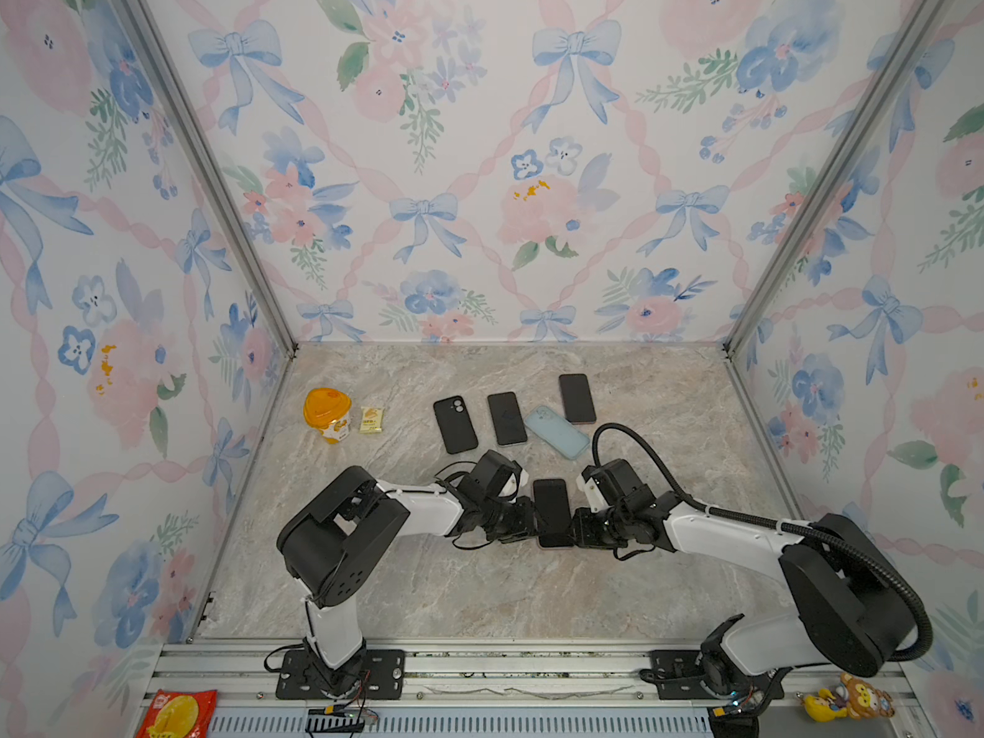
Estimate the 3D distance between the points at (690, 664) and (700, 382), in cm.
65.1
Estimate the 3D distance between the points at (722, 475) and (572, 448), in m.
0.323
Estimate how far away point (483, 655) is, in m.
0.789
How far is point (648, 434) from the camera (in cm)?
106.3
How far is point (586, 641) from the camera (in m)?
0.809
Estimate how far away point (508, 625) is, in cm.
80.9
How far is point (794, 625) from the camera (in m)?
0.515
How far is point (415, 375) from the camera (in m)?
1.172
